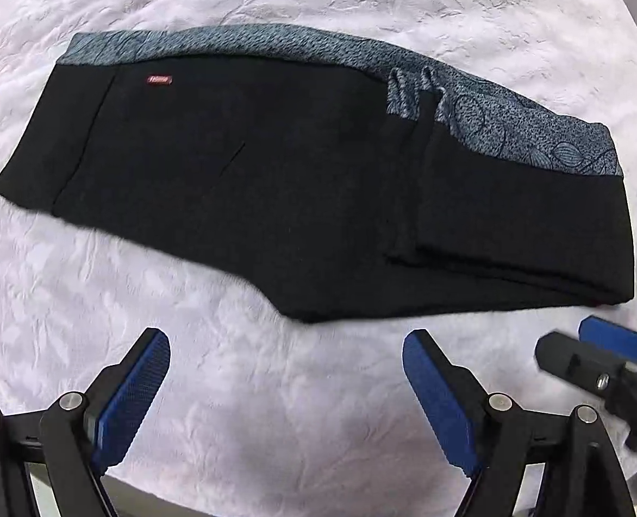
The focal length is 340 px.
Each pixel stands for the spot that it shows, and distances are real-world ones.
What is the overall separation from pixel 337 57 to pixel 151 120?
0.465 feet

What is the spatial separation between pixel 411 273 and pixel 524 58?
0.253 meters

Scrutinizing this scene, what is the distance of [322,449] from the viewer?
176 mm

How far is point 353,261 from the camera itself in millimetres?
179

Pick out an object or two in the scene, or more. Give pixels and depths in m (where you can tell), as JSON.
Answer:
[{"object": "black pants", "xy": [283, 197], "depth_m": 0.194}, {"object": "small red label", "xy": [161, 79], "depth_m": 0.209}, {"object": "lilac blanket", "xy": [337, 7], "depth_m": 0.230}, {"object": "grey patterned band", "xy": [500, 126]}]

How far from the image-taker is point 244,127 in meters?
0.204

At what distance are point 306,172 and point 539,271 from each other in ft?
0.536

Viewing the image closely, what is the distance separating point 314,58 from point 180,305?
0.192m

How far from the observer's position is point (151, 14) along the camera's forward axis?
229mm

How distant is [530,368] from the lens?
185mm

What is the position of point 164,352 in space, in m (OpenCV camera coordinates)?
(-0.056, 0.036, 0.111)

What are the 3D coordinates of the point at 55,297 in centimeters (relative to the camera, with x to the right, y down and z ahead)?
(-19.0, 3.3, 18.9)

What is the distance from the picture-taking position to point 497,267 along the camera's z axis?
0.585ft

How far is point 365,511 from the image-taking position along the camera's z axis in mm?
173

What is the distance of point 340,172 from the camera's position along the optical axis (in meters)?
0.197
